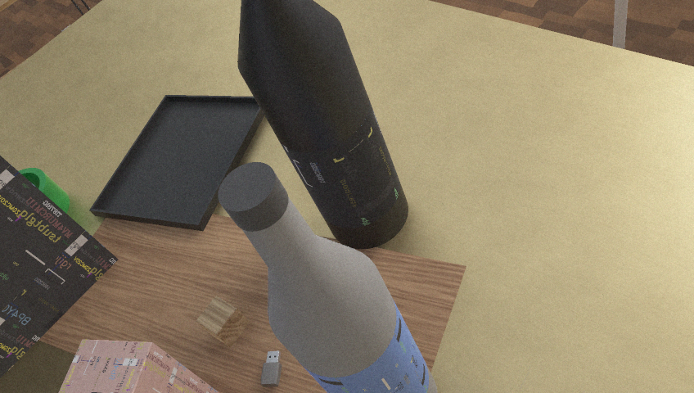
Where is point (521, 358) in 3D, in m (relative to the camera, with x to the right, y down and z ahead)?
(0.147, 0.136, 0.499)

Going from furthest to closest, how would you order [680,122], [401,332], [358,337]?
[680,122], [401,332], [358,337]

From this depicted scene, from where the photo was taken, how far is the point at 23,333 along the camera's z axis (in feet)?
2.148

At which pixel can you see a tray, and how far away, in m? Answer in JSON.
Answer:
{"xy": [181, 161], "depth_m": 0.782}

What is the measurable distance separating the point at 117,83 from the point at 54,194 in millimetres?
252

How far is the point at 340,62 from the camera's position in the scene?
0.451 meters

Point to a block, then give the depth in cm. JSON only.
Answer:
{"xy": [223, 321], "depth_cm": 57.3}

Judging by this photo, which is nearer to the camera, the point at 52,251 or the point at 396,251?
the point at 396,251

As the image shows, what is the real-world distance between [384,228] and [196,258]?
0.746ft

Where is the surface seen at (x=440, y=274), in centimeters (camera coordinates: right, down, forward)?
(9.0, 7.5, 56.9)

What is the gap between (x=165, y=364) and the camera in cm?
42.9

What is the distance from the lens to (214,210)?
28.05 inches

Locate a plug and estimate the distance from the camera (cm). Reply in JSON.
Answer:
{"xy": [271, 370], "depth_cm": 55.2}

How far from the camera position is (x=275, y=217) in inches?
11.26

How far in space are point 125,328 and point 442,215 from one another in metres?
0.363

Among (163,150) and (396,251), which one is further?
(163,150)

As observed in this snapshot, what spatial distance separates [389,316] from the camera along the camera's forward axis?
0.372 m

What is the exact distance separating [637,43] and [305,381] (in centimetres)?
137.9

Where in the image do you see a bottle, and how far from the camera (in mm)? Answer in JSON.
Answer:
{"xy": [324, 295], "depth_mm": 330}

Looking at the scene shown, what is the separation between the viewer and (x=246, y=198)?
280 mm

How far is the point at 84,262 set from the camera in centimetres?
67.8
